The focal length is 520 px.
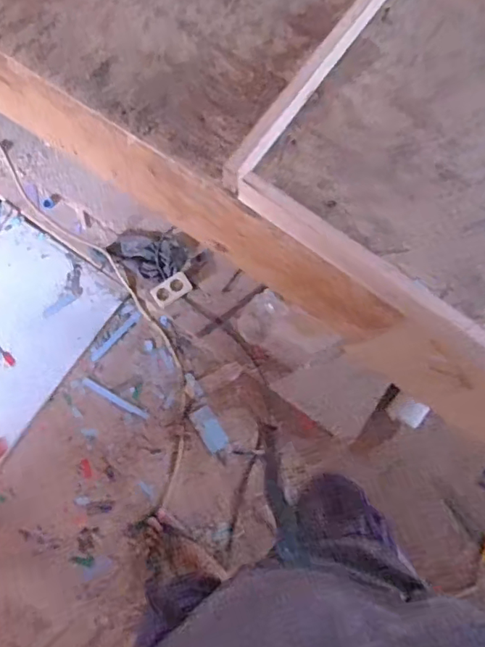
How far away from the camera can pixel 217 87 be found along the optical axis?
714 millimetres

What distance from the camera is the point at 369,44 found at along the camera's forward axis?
2.421ft

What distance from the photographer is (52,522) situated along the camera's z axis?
51.90 inches

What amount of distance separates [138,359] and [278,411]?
15.39 inches

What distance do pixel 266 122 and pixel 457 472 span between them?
1.153 meters

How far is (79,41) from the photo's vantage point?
2.346ft

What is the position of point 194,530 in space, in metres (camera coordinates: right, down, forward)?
(-0.131, 0.524, 1.369)

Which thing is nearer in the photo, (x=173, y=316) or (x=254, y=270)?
(x=254, y=270)

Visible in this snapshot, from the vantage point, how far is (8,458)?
1306 millimetres

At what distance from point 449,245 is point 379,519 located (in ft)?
1.164

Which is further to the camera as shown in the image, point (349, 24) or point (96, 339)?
point (96, 339)

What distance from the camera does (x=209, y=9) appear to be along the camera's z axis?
73.7 cm

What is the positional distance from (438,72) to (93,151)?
0.525 metres

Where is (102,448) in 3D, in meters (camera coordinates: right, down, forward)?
(-0.377, 0.328, 1.375)

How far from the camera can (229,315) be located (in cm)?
136.6

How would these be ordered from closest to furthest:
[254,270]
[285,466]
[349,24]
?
[349,24] < [254,270] < [285,466]

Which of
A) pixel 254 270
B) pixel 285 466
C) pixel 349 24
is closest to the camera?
pixel 349 24

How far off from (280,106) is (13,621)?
129.4 centimetres

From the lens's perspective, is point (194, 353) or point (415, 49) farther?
point (194, 353)

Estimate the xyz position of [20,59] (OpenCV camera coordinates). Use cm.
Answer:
(-32.3, -38.5, 70.1)

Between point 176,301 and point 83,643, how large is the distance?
86.3 centimetres

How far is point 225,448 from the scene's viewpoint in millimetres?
1400

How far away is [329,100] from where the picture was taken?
2.348 feet
